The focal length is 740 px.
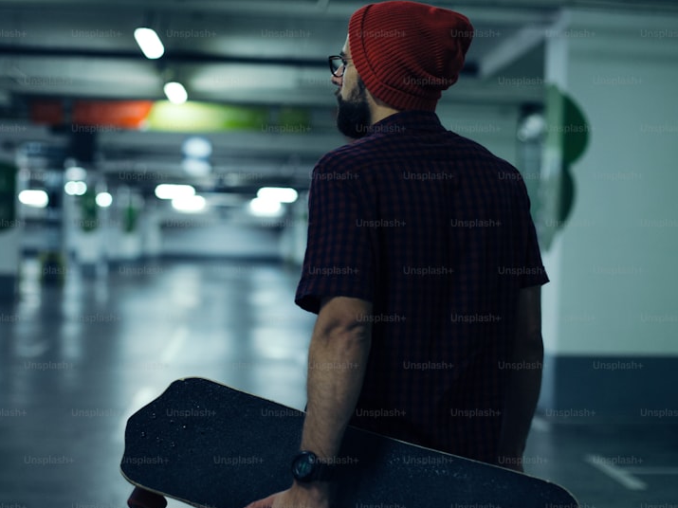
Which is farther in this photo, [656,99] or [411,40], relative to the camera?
[656,99]

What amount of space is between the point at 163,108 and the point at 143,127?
441mm

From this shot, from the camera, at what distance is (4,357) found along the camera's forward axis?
375 inches

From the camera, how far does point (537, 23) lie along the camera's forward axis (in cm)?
732

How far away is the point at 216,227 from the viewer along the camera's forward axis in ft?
156

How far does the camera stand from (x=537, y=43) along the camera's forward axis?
787 cm

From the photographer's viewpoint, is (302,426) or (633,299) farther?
(633,299)

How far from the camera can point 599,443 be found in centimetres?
611

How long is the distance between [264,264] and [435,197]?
1795 inches

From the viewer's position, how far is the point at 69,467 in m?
5.08

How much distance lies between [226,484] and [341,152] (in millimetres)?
700

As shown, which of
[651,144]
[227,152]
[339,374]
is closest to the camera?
[339,374]

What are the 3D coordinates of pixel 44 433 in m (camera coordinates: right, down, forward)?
(-2.35, 1.43, 5.92)

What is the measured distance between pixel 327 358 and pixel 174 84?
875cm

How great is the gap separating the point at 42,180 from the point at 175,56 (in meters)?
24.5

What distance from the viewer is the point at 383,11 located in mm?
1496

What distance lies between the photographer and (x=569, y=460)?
5.56 metres

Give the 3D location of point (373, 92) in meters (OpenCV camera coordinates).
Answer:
(0.07, -0.34, 1.54)

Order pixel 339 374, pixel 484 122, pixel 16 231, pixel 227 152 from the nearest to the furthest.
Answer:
pixel 339 374 → pixel 484 122 → pixel 16 231 → pixel 227 152

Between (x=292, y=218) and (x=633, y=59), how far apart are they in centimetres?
3589

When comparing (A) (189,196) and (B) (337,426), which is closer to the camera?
(B) (337,426)

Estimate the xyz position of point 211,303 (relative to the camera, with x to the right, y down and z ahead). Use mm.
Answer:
(-3039, 1189, 17725)

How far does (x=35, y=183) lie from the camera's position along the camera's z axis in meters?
31.4
